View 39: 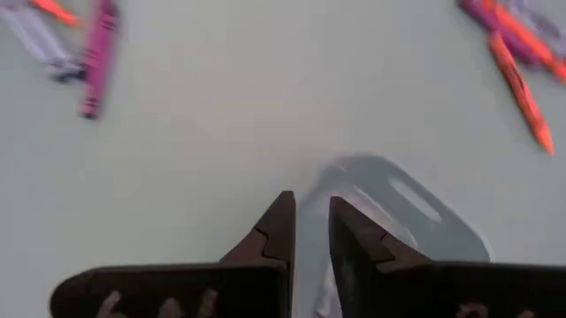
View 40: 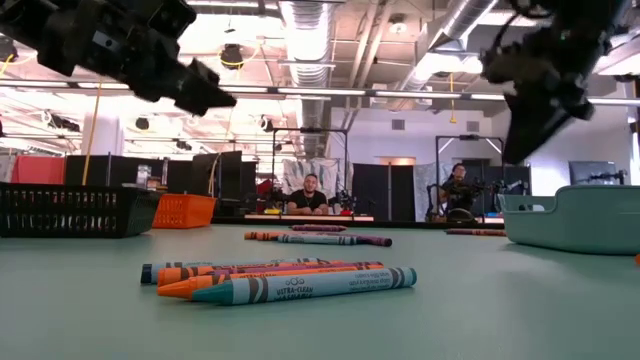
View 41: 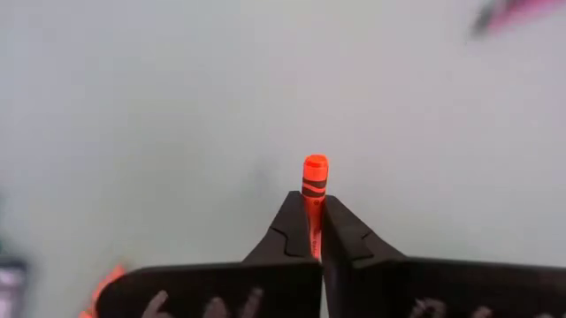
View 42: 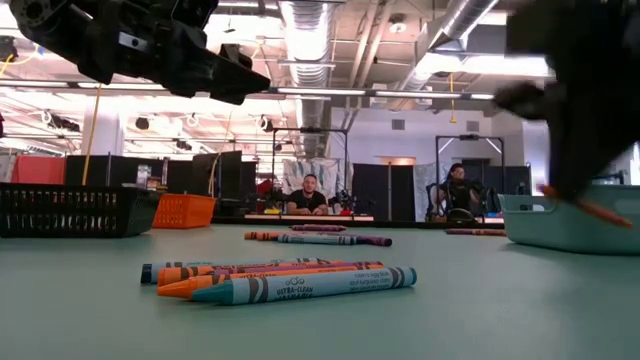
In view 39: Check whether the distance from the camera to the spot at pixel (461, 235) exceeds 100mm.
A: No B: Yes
B
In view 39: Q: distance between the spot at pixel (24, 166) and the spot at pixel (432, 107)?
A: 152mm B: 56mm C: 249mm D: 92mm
C
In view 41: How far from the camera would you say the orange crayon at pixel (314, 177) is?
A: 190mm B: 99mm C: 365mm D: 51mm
B
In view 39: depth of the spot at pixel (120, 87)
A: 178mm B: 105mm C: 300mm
A
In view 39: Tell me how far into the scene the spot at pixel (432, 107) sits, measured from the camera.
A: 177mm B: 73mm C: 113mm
A
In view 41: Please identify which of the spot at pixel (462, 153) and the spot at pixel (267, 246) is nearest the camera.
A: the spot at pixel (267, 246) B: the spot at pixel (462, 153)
A
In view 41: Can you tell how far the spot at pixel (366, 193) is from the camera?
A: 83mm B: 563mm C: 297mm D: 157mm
D
